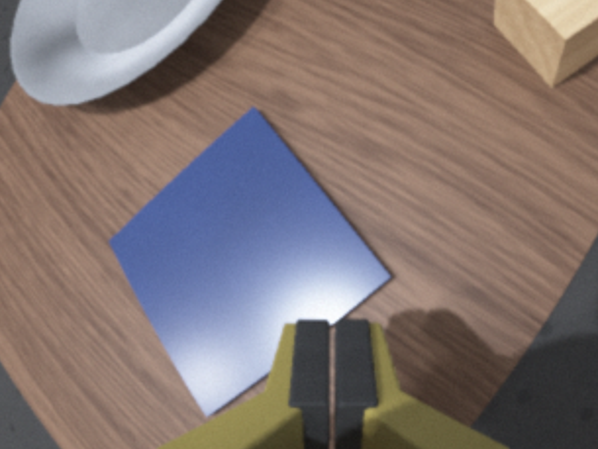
Checking the cube at x=559, y=6 against the spot at x=371, y=79, the farther from the camera turns out to be the spot at x=371, y=79.
Measured from the camera, the tile at x=242, y=259 is 6.2 in away.
From where the picture was taken, the spot at x=440, y=316 is about 5.4 in away.
Relative to the camera, the spot at x=455, y=179 sits at a depth of 5.6 in.
Of the spot at x=44, y=432 and the spot at x=332, y=300, the one in front from the camera's view is the spot at x=332, y=300.
Between the spot at x=412, y=26 and the spot at x=81, y=220, the object deeper in the scene is the spot at x=81, y=220.
